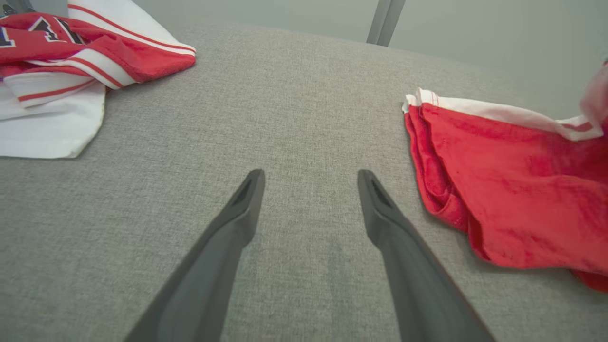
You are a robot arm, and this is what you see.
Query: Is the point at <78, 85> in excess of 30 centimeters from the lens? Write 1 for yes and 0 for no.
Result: 0
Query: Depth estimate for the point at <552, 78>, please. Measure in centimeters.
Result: approx. 70.9 centimeters
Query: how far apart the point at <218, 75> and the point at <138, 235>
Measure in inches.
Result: approx. 6.4 inches
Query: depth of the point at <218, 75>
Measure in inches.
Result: approx. 9.0 inches
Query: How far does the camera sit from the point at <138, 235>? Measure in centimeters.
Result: approx. 12.5 centimeters
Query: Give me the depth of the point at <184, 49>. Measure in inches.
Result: approx. 9.2 inches
